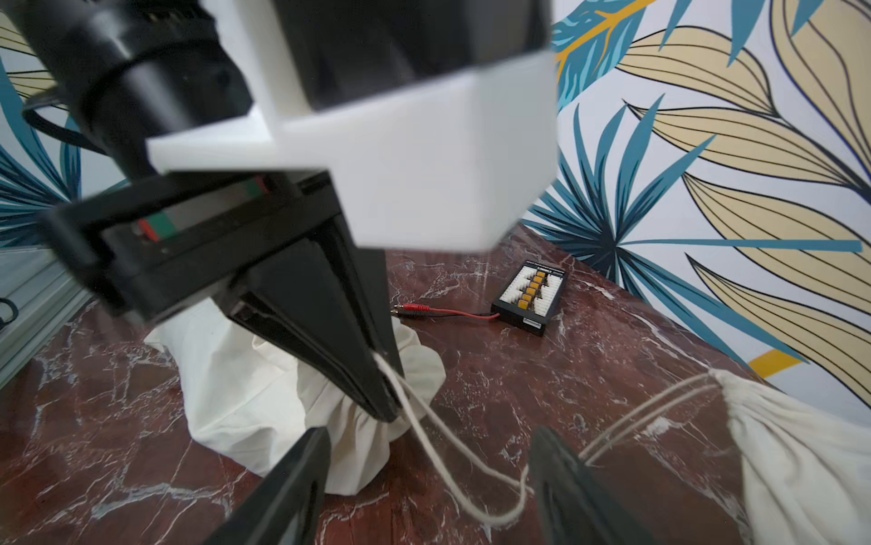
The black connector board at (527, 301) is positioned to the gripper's right.
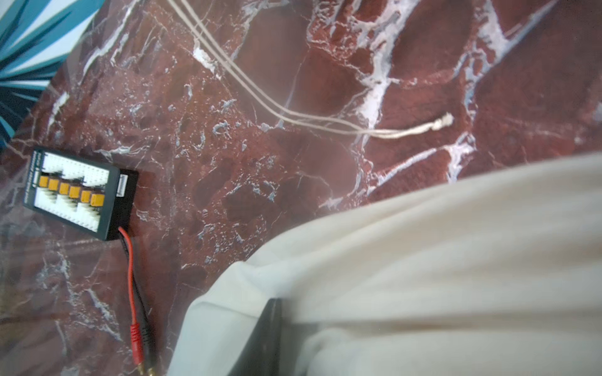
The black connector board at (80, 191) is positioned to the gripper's left.
